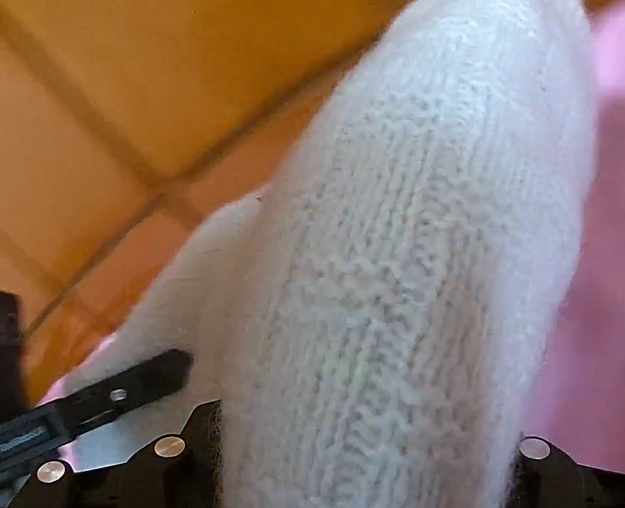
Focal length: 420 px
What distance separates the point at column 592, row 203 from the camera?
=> 24.6 centimetres.
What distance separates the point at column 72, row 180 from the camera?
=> 54.9 centimetres.
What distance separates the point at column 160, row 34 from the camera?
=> 40.4 centimetres.
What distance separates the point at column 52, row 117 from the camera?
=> 47.1 centimetres.
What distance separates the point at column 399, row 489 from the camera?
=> 5.9 centimetres.
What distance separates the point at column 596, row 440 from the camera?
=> 15.7 centimetres.
